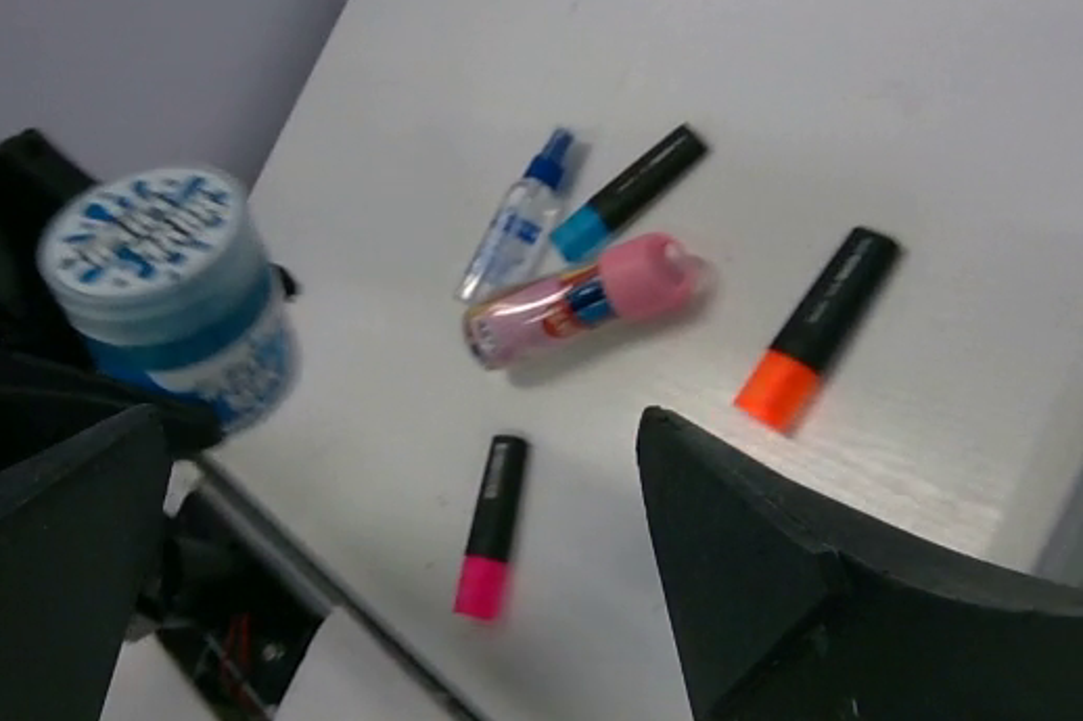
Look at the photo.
how long is the thing, the tin
I'd guess 8.9 cm.
Would you mind estimating how wide the tin is?
Something like 6.0 cm.
What's the distance from my viewpoint to the tin?
Maybe 23.2 cm.
